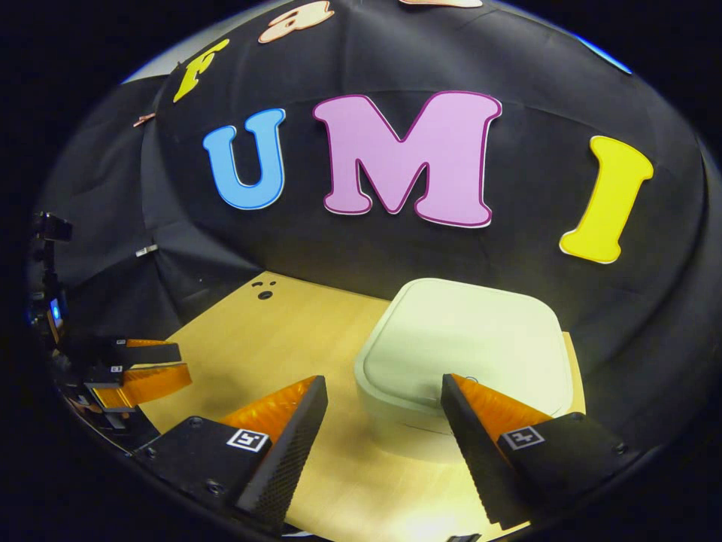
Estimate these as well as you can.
Input: Give me the depth of the spot at pixel (361, 365). Use inches. No need to be exact. Leave out the unit.
Output: 7
Input: The spot at pixel (413, 324) or the spot at pixel (371, 409): which one is farther away from the camera?
Output: spot at pixel (413, 324)
Input: Work out how far the spot at pixel (306, 193) is from the spot at pixel (353, 107). Use inches. No need to be exact. Leave out the unit.
Output: 10
Input: Is the distance from the camera to the spot at pixel (353, 107) smaller than the distance from the camera to the spot at pixel (306, 193)? Write 1 for yes and 0 for no.
Output: 1
